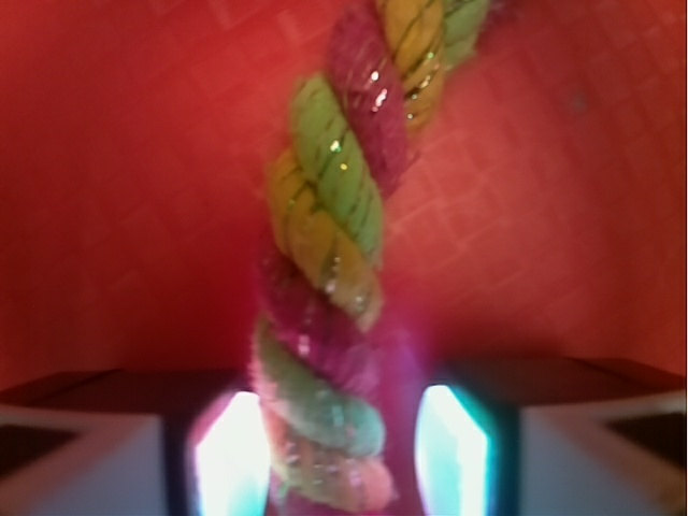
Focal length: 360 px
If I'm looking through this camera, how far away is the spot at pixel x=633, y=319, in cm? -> 8.0
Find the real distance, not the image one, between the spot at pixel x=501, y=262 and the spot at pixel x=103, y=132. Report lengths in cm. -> 9.0
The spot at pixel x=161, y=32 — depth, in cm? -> 6.9
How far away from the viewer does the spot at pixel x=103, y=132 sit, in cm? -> 7.2
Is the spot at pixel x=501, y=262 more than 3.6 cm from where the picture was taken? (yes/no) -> yes
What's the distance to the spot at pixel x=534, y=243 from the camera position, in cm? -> 7.7
